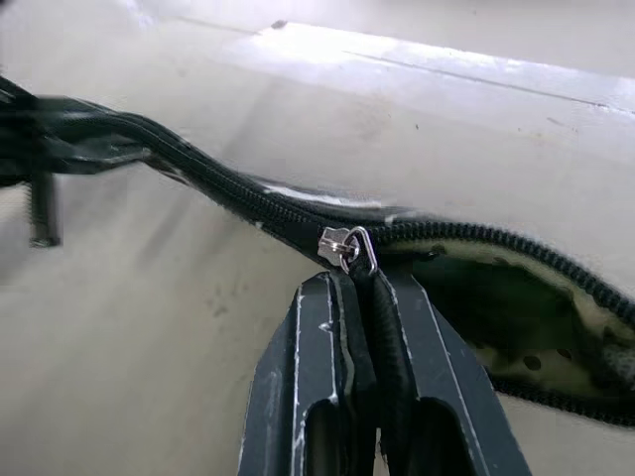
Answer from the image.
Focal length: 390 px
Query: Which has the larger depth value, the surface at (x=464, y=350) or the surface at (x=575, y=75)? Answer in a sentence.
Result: The surface at (x=575, y=75) is more distant.
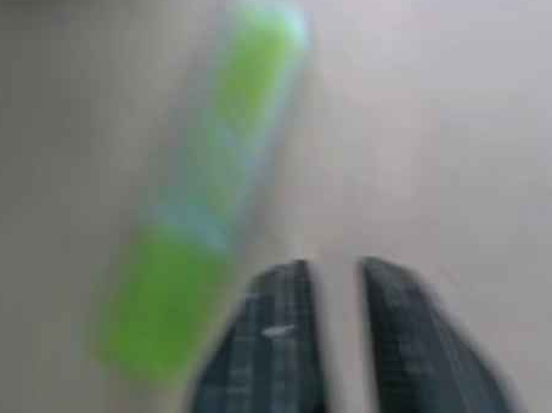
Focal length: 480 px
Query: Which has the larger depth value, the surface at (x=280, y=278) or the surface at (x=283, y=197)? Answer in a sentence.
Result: The surface at (x=283, y=197) is more distant.
